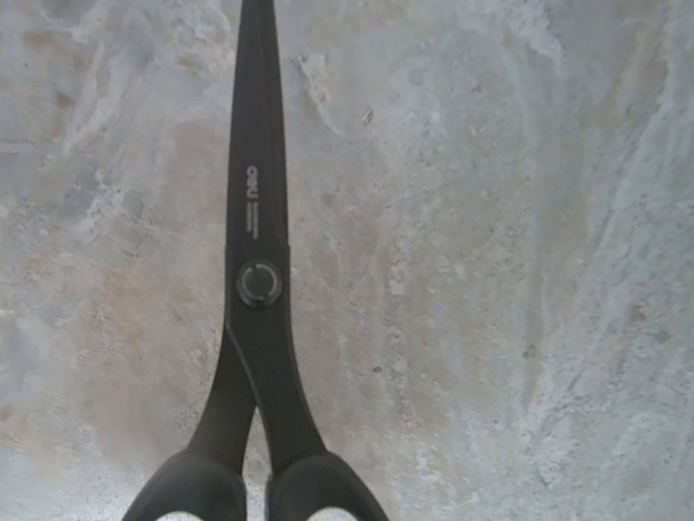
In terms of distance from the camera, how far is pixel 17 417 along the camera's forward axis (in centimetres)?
11.3

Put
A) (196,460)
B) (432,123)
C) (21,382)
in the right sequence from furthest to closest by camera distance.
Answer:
1. (432,123)
2. (21,382)
3. (196,460)

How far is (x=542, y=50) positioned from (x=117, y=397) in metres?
0.18

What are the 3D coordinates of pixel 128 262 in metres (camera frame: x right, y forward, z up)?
(-0.070, 0.127, 0.000)

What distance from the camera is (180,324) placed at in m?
0.13

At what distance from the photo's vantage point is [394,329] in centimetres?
15.2

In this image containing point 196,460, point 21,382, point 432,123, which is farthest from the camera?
point 432,123

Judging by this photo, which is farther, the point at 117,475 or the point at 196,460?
the point at 117,475

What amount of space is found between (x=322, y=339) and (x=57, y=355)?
3.44 inches

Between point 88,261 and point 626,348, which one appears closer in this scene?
point 88,261

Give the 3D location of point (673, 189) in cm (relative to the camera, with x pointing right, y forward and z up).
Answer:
(11.2, 18.6, 2.1)

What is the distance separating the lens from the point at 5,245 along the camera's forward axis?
11.6 centimetres

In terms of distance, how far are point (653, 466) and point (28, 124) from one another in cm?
24.8

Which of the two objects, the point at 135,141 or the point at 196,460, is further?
the point at 135,141

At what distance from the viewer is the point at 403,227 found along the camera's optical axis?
15.5cm

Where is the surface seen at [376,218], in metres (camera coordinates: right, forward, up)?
(0.008, 0.153, 0.012)

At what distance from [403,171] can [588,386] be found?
101 millimetres

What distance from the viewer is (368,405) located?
0.486 feet

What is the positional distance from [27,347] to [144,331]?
3.7 centimetres

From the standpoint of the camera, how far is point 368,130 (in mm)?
153

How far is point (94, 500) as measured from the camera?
0.12 m

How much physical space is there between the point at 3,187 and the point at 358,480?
0.428 feet

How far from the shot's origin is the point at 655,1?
0.609ft
